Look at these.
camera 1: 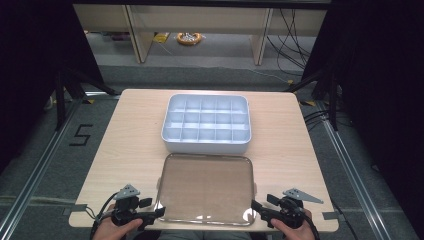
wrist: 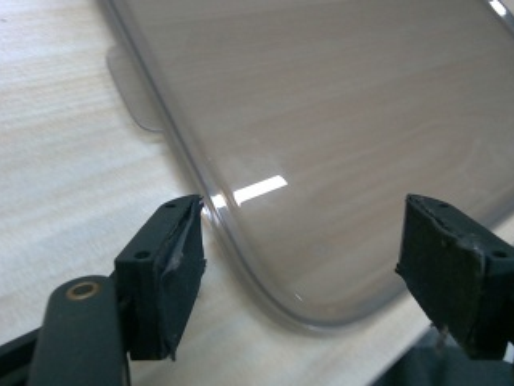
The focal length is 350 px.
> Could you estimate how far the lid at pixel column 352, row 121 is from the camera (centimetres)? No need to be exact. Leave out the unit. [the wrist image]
18
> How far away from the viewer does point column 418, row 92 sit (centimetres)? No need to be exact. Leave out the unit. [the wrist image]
21
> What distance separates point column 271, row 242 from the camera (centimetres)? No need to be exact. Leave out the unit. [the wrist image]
13
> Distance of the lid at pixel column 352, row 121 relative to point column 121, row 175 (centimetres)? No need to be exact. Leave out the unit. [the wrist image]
11
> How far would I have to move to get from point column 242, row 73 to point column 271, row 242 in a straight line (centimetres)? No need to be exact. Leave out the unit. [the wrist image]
8
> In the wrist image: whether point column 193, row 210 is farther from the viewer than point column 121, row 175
no
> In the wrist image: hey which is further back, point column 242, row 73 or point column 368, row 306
point column 242, row 73
